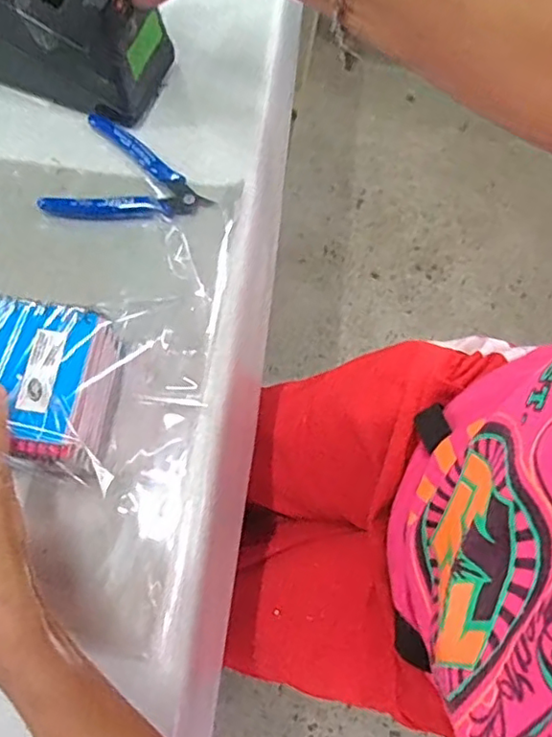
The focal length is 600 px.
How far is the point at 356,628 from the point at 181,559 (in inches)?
9.00

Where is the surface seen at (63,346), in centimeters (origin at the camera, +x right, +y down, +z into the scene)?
(-12.5, -1.1, 35.7)

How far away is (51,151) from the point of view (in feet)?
1.543

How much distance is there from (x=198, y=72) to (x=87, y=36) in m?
0.096

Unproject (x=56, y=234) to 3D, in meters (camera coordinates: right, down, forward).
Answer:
(-0.159, -0.095, 0.447)

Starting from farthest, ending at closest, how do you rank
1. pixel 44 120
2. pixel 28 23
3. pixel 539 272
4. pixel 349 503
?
pixel 539 272 → pixel 349 503 → pixel 44 120 → pixel 28 23

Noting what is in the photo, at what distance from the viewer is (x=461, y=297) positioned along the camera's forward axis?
1.297 meters

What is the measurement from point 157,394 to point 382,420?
0.218 m

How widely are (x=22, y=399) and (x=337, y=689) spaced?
1.283ft

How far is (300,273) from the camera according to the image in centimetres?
132.6

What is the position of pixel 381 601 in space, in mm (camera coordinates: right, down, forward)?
(92, 204, 506)

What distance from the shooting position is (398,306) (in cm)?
130.2

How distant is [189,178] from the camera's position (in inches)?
18.19

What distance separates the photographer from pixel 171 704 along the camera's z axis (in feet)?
1.065

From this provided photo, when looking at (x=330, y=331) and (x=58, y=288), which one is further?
(x=330, y=331)

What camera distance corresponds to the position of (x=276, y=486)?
58.5cm

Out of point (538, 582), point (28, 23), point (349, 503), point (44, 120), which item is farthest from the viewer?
point (349, 503)

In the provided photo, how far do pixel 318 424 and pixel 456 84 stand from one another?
295 mm

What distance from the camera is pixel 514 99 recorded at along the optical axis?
0.351 meters

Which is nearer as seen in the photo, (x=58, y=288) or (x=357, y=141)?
(x=58, y=288)

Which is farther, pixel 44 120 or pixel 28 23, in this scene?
pixel 44 120

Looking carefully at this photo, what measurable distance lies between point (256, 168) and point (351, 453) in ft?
0.826

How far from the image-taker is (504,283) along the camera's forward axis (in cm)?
129.8
